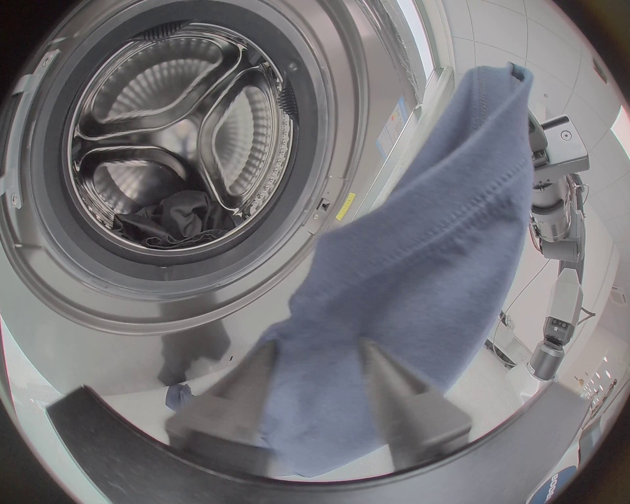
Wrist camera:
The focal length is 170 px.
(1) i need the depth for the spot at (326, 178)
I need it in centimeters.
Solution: 24 cm or so.
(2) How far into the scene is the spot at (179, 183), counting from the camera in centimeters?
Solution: 31 cm, roughly.
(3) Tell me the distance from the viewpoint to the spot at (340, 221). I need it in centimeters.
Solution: Maybe 31 cm.
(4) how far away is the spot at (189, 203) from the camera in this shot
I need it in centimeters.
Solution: It's about 23 cm away.
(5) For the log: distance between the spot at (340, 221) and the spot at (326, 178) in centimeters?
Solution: Estimated: 9 cm.
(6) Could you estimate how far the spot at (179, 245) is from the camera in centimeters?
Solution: The depth is 22 cm.
